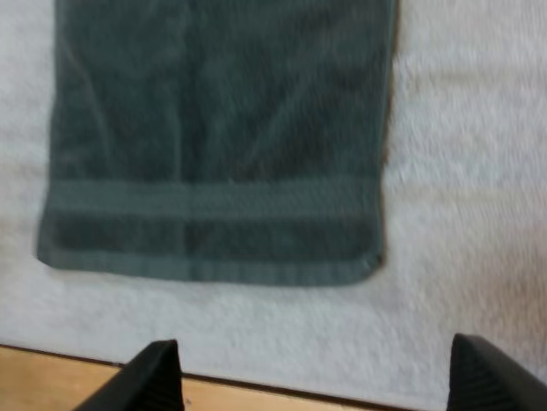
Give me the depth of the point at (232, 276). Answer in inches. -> In camera coordinates, the point at (232, 276) has a depth of 15.4 in.
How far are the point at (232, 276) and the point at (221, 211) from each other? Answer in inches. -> The 3D distance between the point at (232, 276) and the point at (221, 211) comes to 1.9 in.
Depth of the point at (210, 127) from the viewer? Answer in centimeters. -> Seen from the camera, the point at (210, 127) lies at a depth of 40.5 cm.
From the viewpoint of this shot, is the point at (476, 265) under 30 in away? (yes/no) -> yes
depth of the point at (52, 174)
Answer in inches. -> Seen from the camera, the point at (52, 174) lies at a depth of 19.0 in.
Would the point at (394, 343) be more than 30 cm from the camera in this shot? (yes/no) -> yes
